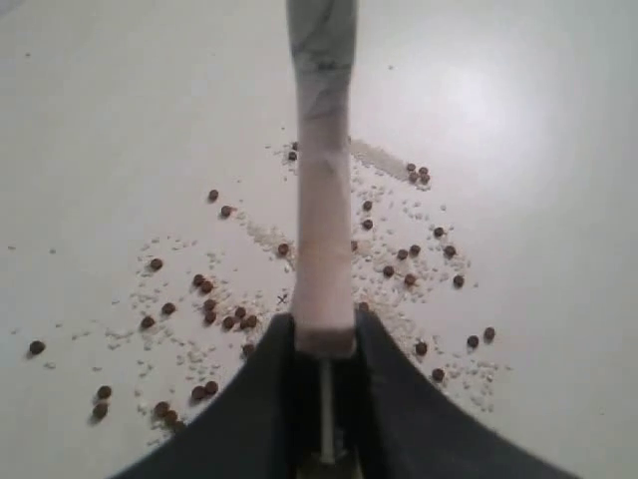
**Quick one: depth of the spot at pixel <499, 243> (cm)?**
38.1cm

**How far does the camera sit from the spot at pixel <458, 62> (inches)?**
19.8in

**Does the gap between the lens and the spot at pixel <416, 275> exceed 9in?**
yep

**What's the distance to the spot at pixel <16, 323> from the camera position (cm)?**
30.9cm

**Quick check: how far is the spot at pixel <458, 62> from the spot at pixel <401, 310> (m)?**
0.289m

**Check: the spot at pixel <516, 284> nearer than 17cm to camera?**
nope

